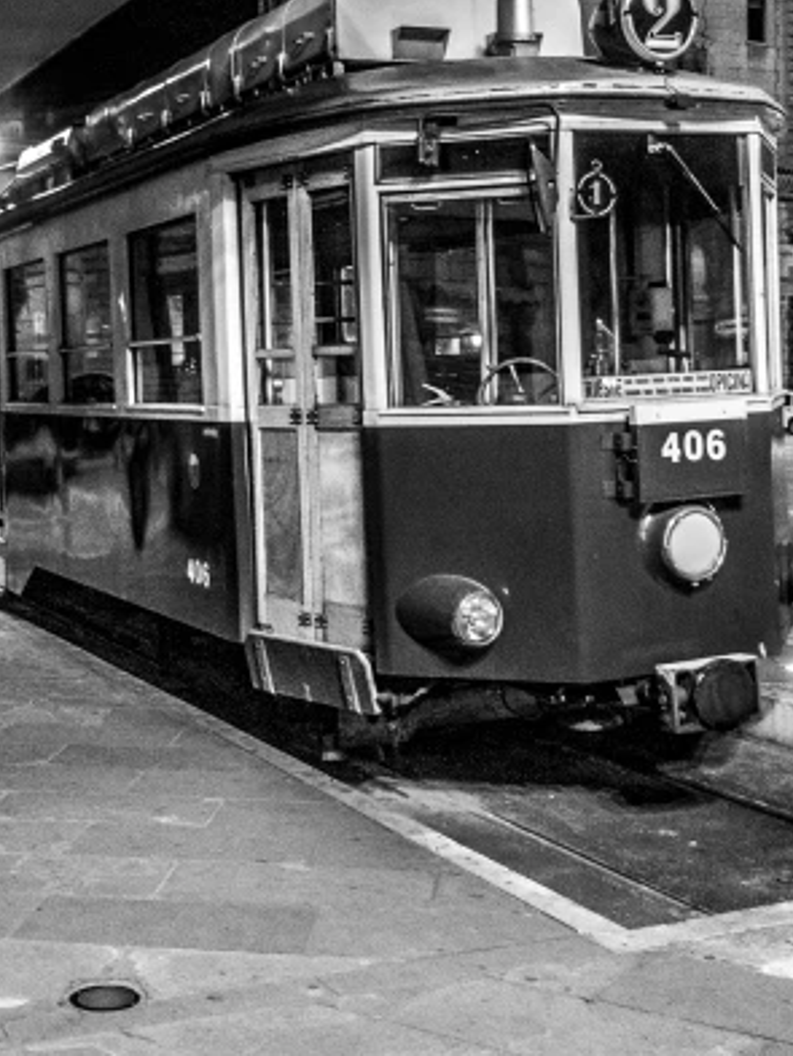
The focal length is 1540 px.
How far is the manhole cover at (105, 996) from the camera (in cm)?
434.8
